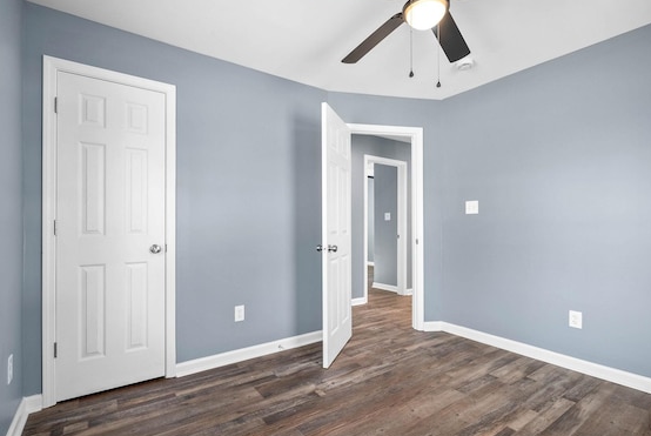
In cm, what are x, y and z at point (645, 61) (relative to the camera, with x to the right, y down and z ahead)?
(218, -107, 229)

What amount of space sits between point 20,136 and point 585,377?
4.07m

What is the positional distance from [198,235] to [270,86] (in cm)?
146

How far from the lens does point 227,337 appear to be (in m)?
2.71

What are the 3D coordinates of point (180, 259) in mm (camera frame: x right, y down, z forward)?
(-1086, 309, 2515)

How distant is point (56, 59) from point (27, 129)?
1.57 ft

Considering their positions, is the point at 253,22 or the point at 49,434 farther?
the point at 253,22

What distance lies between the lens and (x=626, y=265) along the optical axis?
7.67ft

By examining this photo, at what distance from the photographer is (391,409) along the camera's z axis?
203 cm

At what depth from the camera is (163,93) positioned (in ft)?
8.16

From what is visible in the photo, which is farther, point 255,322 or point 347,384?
point 255,322

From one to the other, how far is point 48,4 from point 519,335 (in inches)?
166

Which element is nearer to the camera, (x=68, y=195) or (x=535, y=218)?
(x=68, y=195)

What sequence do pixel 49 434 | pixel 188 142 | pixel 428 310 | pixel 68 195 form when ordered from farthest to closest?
pixel 428 310 > pixel 188 142 > pixel 68 195 > pixel 49 434

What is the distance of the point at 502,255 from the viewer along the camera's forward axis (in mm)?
3073

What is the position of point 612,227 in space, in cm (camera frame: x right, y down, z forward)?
(208, 7, 241)

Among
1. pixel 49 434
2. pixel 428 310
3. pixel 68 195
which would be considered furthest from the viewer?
pixel 428 310

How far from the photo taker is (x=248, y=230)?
9.34 feet

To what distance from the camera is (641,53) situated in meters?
2.31

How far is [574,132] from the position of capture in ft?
8.62

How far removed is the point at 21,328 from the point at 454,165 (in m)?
3.70

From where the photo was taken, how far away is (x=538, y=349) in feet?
9.13

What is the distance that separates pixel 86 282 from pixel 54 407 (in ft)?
2.49
